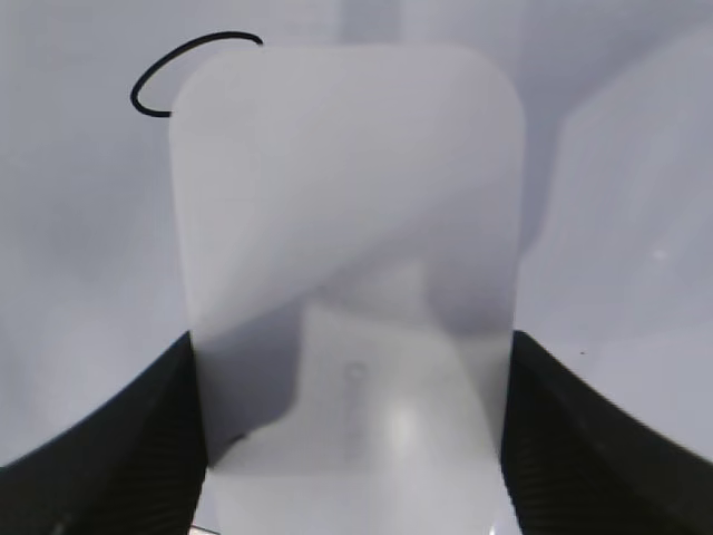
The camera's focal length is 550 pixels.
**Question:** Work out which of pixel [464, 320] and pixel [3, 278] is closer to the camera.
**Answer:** Pixel [464, 320].

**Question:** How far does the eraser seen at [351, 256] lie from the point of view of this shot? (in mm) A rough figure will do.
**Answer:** 101 mm.

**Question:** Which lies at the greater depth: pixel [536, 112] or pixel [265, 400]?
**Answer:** Pixel [536, 112].

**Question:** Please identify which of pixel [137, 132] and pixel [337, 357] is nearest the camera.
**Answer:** Pixel [337, 357].

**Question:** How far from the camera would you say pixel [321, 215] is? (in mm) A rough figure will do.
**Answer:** 99 mm.

